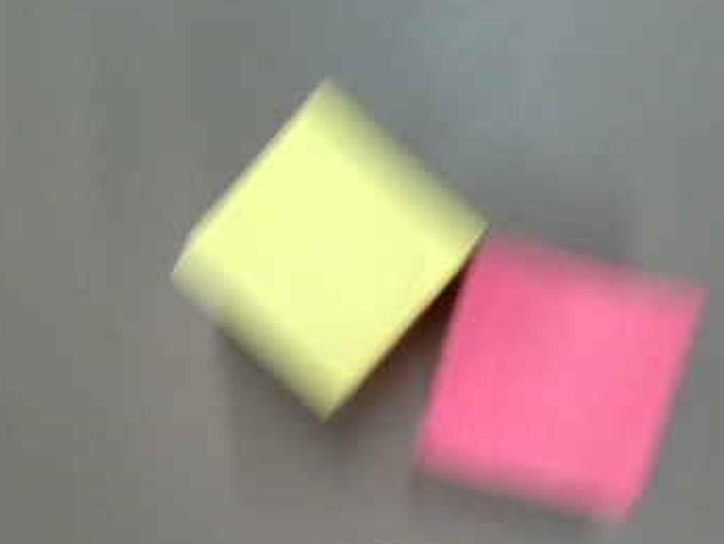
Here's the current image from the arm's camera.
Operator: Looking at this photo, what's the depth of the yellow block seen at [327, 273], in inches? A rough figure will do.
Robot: 9 inches
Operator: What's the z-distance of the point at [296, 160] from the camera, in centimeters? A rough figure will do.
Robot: 23 centimeters
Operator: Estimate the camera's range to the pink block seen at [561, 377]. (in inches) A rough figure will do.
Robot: 9 inches
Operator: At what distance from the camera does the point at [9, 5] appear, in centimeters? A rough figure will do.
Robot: 31 centimeters
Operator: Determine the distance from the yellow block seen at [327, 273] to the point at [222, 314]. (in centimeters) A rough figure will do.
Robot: 8 centimeters
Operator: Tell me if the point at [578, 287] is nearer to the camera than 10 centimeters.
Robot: no
